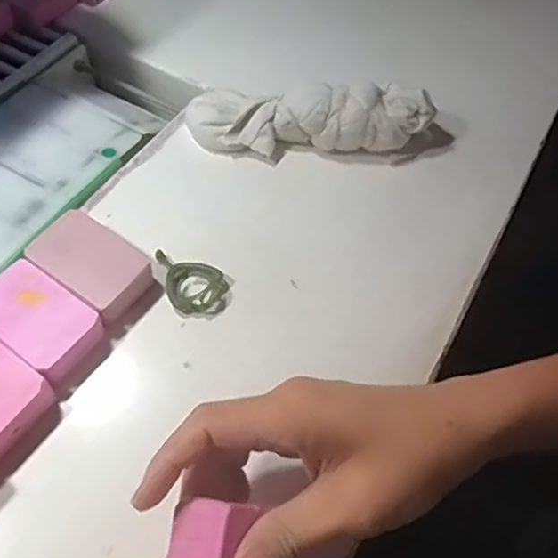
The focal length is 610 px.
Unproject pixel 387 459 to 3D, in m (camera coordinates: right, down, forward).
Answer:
(0.044, 0.073, 0.251)

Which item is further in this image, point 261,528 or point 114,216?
point 114,216

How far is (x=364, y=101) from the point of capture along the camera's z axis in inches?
17.22

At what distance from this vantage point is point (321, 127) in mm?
443

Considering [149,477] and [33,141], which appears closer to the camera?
[149,477]

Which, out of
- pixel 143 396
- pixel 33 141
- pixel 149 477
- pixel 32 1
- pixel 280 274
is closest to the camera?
pixel 149 477

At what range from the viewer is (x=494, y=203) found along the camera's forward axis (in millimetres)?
445

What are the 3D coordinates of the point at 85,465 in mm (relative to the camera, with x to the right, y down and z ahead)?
(-104, 99, 331)

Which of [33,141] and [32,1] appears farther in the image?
[32,1]

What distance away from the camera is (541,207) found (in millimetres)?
1305

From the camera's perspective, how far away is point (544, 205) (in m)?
1.299

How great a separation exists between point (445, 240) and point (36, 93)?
33.9 centimetres

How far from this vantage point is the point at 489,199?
0.447 metres

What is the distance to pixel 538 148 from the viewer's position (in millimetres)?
475

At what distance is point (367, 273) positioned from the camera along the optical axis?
0.414 metres

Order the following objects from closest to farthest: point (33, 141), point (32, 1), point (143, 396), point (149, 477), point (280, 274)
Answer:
point (149, 477), point (143, 396), point (280, 274), point (33, 141), point (32, 1)

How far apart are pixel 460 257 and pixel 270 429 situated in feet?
0.737

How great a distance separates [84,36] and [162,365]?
0.342 metres

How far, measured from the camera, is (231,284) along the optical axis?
397mm

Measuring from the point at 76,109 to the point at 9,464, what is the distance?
0.271 m

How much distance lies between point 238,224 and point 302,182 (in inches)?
2.50

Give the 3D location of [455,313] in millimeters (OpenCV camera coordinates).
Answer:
(114, 22, 399)

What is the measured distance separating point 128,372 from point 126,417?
0.089 feet
